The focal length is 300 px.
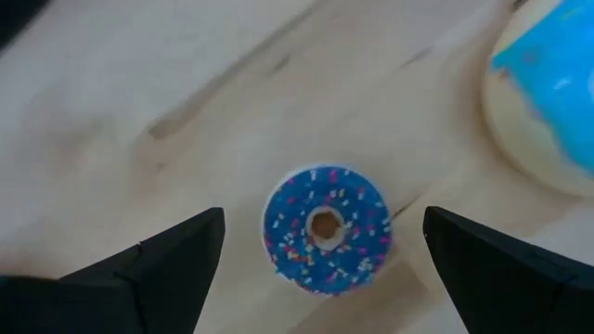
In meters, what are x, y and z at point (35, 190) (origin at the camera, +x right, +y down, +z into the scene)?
(-0.114, 0.009, 0.129)

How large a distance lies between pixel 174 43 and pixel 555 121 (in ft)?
0.475

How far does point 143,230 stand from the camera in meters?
0.126

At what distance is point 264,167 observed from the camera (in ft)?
0.406

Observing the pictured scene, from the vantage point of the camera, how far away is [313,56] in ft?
0.404

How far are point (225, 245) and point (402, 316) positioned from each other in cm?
7.7

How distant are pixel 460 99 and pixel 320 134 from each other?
5.8cm

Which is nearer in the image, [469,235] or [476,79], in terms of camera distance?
[469,235]

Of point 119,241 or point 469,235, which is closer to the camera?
point 469,235

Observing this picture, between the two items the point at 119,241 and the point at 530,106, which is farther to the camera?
the point at 119,241

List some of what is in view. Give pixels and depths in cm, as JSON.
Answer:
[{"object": "small blue donut", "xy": [326, 228], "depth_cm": 10.7}]

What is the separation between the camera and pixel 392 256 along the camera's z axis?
121 millimetres

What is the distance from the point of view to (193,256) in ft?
0.270

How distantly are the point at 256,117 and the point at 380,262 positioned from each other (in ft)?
0.242

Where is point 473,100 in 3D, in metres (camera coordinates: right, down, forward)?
(0.070, -0.028, 0.120)

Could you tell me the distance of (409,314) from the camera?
0.394ft

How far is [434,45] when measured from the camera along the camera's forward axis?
121 millimetres

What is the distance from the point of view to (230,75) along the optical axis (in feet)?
0.409
